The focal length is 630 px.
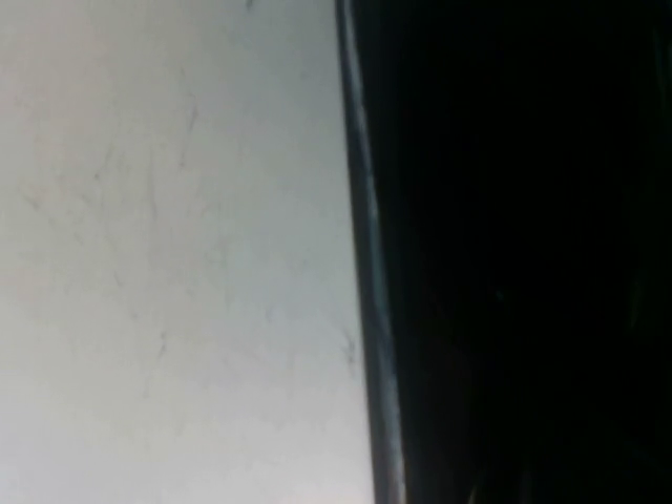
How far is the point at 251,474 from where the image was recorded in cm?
14.5

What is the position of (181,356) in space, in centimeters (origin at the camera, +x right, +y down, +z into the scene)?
(-3.3, 2.0, 13.9)

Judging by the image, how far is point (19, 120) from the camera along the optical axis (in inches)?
5.10

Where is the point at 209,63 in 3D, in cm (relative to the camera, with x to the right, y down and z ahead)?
(-2.5, -4.0, 12.8)

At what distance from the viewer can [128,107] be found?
0.425ft

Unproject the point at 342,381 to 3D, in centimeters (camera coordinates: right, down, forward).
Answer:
(0.2, 2.5, 13.9)

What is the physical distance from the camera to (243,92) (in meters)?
0.129

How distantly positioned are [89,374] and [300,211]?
0.193 ft

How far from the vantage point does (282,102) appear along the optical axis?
5.08 inches

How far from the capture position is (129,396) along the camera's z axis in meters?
0.142

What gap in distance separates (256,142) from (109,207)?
0.110 ft

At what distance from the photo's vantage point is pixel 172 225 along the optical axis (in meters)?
0.134

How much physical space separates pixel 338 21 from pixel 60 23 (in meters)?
0.055

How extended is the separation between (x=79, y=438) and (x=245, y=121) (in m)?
0.080

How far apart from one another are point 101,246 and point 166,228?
0.014 metres

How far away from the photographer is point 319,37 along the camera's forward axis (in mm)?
127

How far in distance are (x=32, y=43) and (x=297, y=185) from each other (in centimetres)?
6.0

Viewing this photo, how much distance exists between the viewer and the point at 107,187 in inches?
5.21
